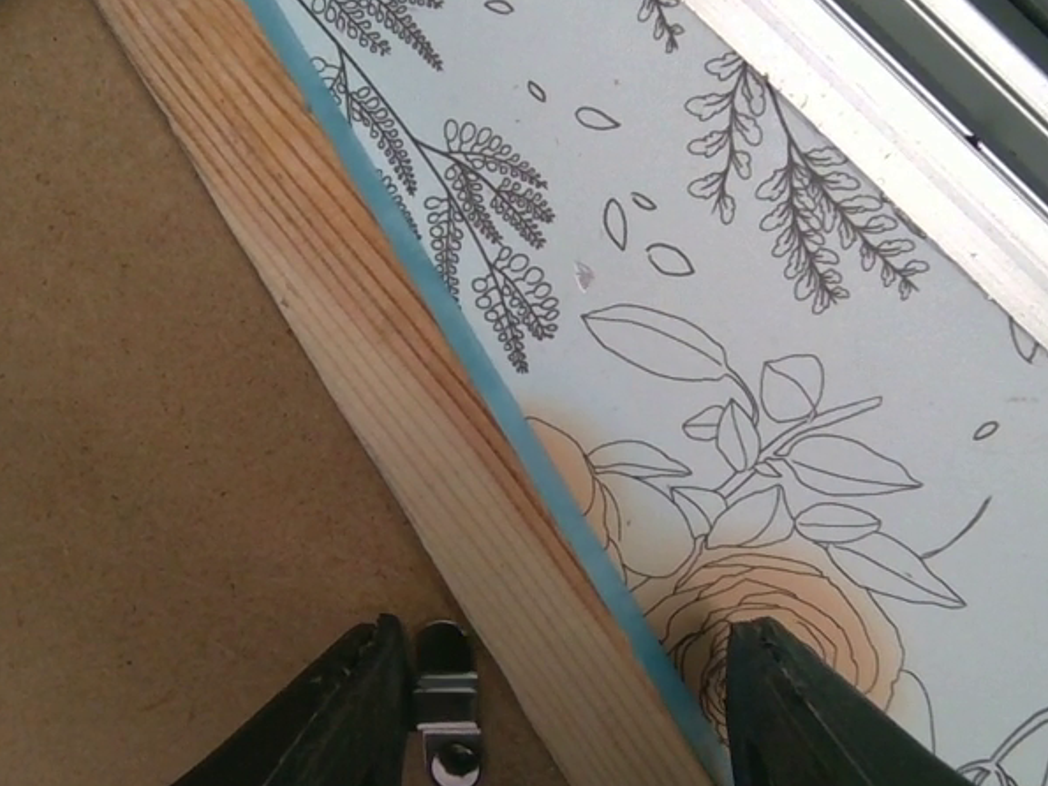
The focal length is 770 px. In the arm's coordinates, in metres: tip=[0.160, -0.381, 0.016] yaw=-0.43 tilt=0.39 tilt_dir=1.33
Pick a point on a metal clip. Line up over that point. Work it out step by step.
Metal clip: at (446, 689)
Going straight down, the gripper lands at: (571, 633)
Offset right in the picture: about -0.017 m
Offset up in the picture: about -0.007 m
Picture right, in the arm's axes = (cos(yaw), sin(yaw)) = (cos(-0.43), sin(-0.43)) = (0.909, -0.417)
Picture up, in the arm's axes = (-sin(yaw), cos(yaw)) = (0.417, 0.909)
Move = offset right * picture right + offset up * picture up = -0.017 * (0.909, -0.417) + (-0.007) * (0.417, 0.909) = (-0.018, 0.001) m
New position = tip + move = (0.160, -0.381) + (-0.018, 0.001) = (0.142, -0.380) m
Length of the move = sqrt((-0.018)^2 + 0.001^2) = 0.018 m
Already lined up (within 0.02 m)? 0.018 < 0.02, so yes
